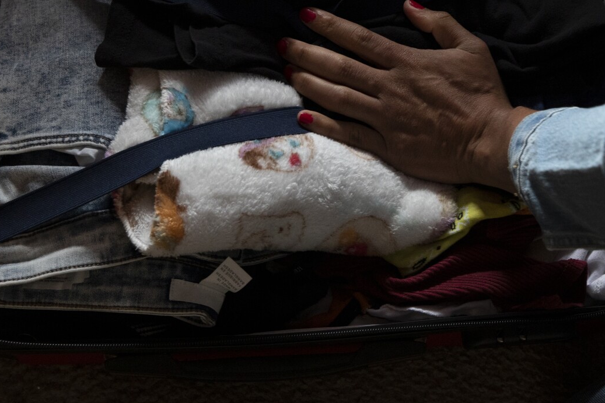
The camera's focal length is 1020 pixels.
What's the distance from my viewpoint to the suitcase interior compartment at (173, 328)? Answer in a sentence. The suitcase interior compartment at (173, 328) appears at a camera distance of 29 inches.
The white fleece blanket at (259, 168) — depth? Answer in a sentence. Seen from the camera, the white fleece blanket at (259, 168) lies at a depth of 27 inches.
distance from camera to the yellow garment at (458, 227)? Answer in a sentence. The camera sees the yellow garment at (458, 227) at a depth of 28 inches.
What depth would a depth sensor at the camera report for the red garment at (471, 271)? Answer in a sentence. Looking through the camera, the red garment at (471, 271) is about 29 inches away.
